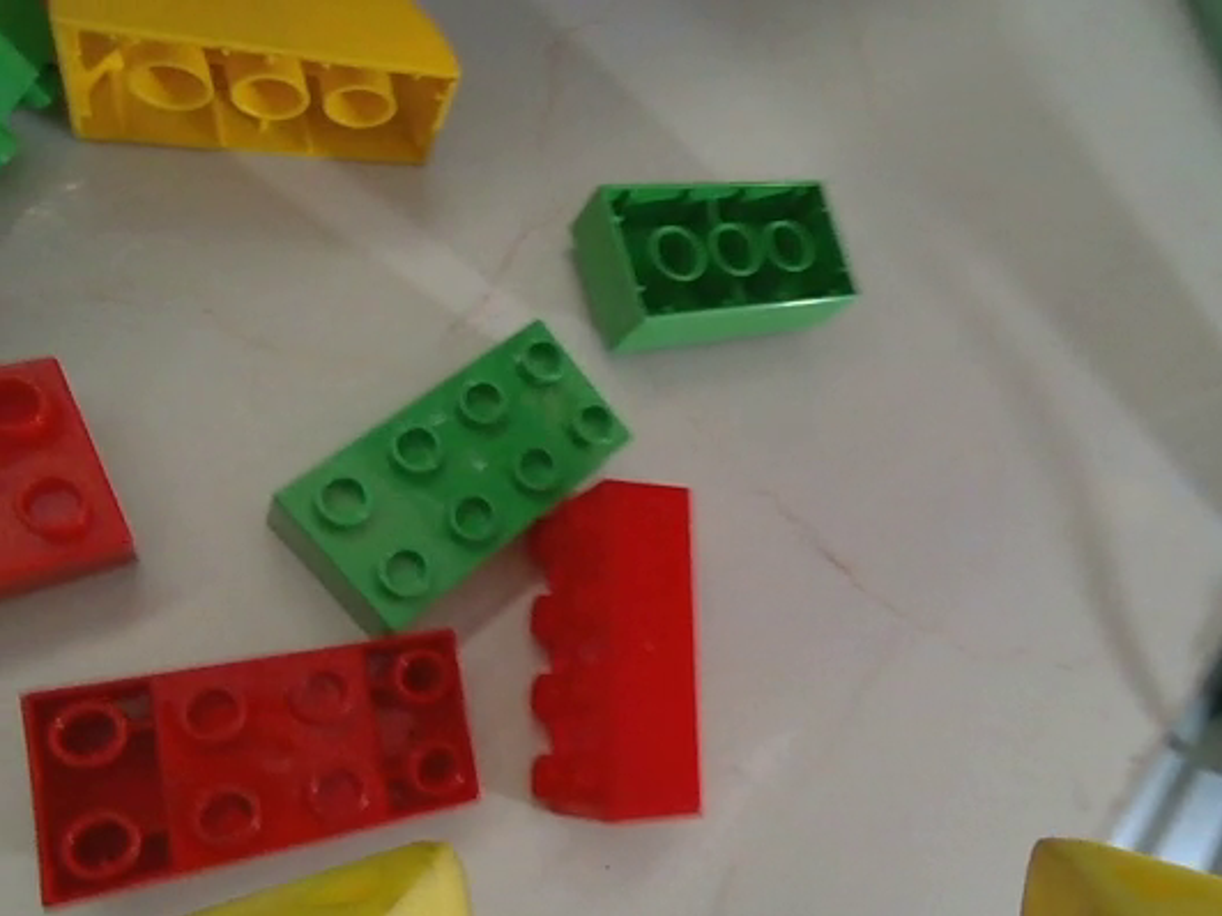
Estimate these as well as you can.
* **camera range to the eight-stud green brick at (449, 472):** 7 inches
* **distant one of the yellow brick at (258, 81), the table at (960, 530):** the table
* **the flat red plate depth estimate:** 6 inches
